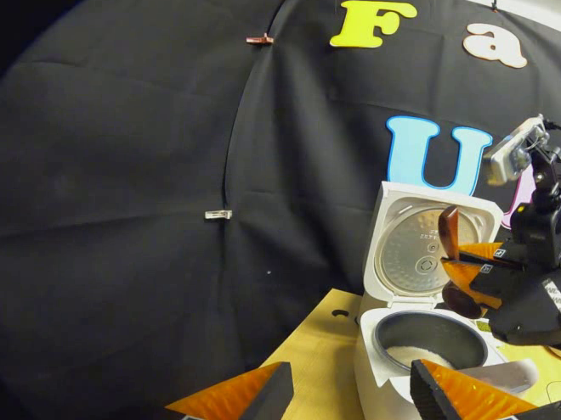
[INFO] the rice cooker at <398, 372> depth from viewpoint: 10.7 inches
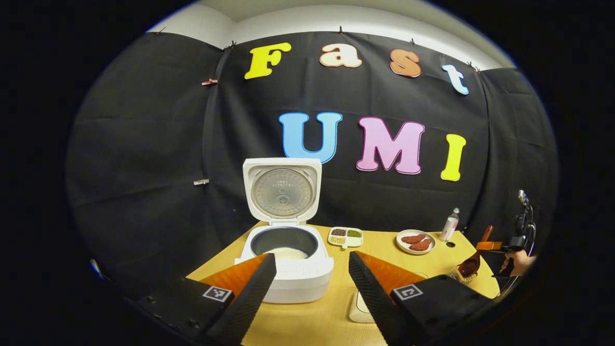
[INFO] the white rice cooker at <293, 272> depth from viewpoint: 11.1 inches
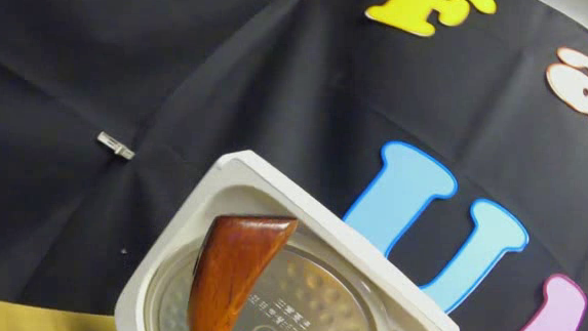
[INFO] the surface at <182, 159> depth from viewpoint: 27.2 inches
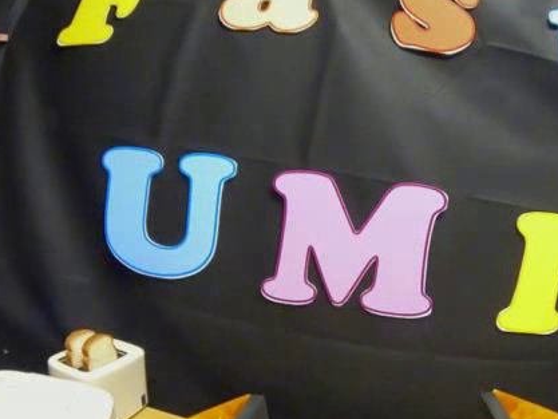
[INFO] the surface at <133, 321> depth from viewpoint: 36.6 inches
